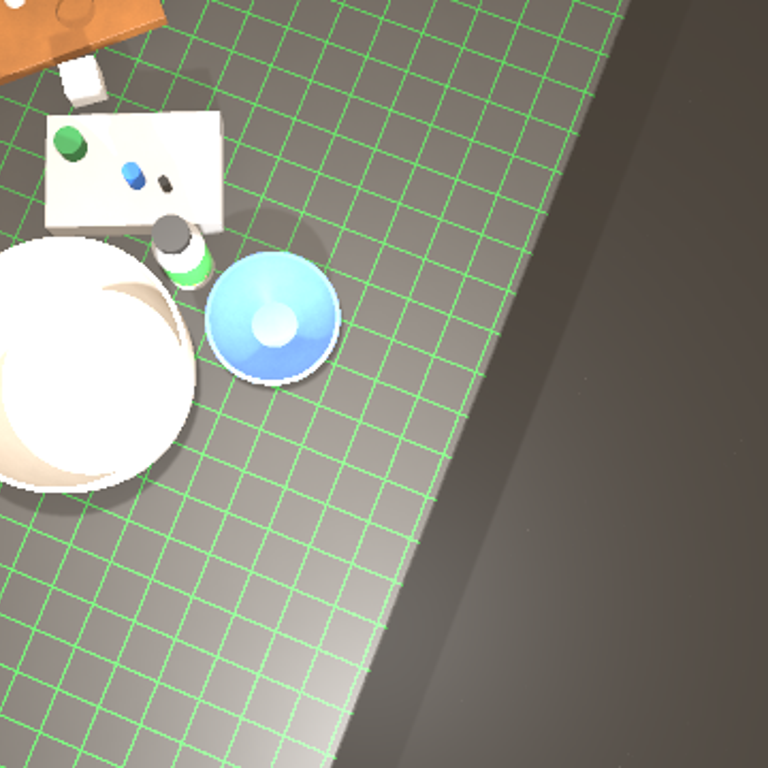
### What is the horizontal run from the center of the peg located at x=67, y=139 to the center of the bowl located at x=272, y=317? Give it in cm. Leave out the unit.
23.3

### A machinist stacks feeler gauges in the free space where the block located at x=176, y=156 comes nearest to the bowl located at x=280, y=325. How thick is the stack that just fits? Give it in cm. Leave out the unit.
3.8

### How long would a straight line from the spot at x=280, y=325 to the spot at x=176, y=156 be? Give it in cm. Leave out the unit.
17.3

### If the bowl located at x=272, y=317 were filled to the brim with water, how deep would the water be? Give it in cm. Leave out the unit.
3.5

